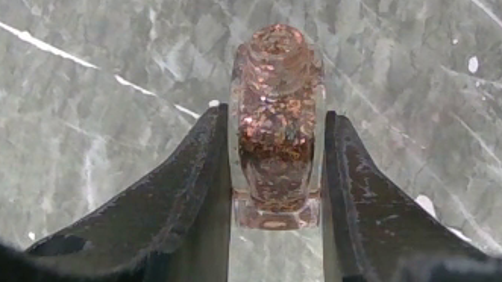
What would you say the width of the small glittery brown bottle is (centimeters)? Answer: 1.9 centimeters
Tell me how long the small glittery brown bottle is, end to end. Answer in centimeters. Answer: 4.5 centimeters
camera to the small glittery brown bottle distance pls
Answer in centimeters. Answer: 13.4 centimeters
